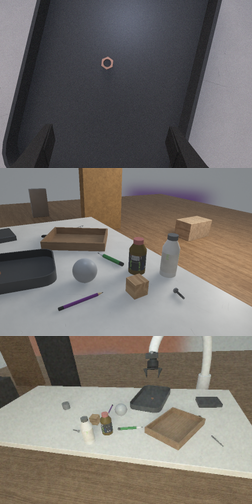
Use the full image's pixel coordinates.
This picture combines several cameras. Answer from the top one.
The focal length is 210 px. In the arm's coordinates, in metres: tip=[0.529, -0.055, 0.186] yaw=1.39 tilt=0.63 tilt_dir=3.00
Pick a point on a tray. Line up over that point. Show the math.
Tray: pixel (121, 95)
Where the gripper would land if it went straight down: (112, 107)
Offset right in the image ≈ 0.011 m
Offset up in the image ≈ 0.014 m
Image right, in the arm's axes = (cos(yaw), sin(yaw)) = (cos(1.39), sin(1.39)) = (0.180, 0.984)
Image up, in the arm's axes = (-sin(yaw), cos(yaw)) = (-0.984, 0.180)
Move = offset right · image right + offset up · image up = 0.011 · (0.180, 0.984) + 0.014 · (-0.984, 0.180) = (-0.012, 0.013) m
Goal = tip + move = (0.529, -0.055) + (-0.012, 0.013) = (0.517, -0.042) m
Distance to move = √((-0.012)² + 0.013²) = 0.018 m
Already lined up (within 0.02 m)? 0.018 < 0.02, so yes
